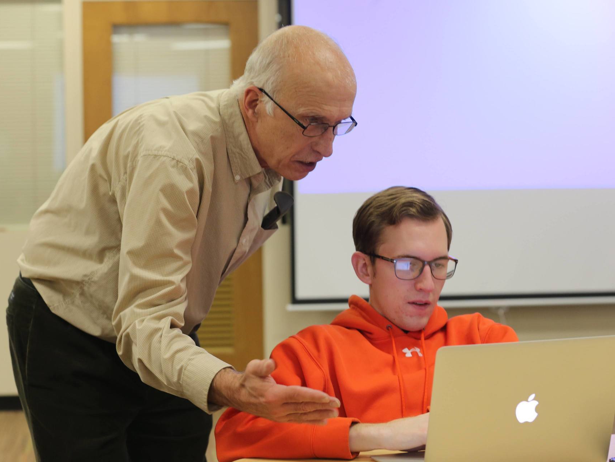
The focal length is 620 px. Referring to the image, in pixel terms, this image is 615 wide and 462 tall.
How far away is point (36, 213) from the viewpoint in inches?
58.3

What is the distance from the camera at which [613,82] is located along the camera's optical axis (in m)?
3.42

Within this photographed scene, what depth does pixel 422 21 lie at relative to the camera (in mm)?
3276

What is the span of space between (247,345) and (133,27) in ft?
6.35

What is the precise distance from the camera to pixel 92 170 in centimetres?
136

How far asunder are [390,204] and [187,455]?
87 centimetres

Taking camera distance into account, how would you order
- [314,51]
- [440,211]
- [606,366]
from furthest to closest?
[440,211] → [314,51] → [606,366]

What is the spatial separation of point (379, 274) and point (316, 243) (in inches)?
72.3

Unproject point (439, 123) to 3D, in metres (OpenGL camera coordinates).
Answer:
(0.70, 0.57, -3.30)

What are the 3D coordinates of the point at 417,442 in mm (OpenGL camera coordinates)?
(196, -376, -1103)

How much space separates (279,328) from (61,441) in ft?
7.14

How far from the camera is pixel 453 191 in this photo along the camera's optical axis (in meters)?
3.33

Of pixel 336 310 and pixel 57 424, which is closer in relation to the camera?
pixel 57 424

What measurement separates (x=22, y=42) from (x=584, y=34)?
3131mm

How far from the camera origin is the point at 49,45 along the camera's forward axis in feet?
11.5

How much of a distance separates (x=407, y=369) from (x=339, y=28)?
2.27m

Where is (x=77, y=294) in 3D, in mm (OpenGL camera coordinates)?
(-515, -142, -1367)

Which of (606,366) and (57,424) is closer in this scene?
(606,366)

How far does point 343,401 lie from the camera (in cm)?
135

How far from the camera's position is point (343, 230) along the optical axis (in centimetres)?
332

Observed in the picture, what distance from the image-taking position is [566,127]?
3378 millimetres

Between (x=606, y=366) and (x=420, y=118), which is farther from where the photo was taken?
(x=420, y=118)

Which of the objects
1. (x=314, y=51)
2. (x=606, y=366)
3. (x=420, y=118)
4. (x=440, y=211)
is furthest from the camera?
(x=420, y=118)
